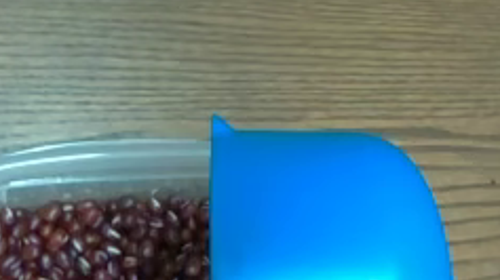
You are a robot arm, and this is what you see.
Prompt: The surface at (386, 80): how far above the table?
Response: Its height is 0 mm.

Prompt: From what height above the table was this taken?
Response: It's 294 mm up.

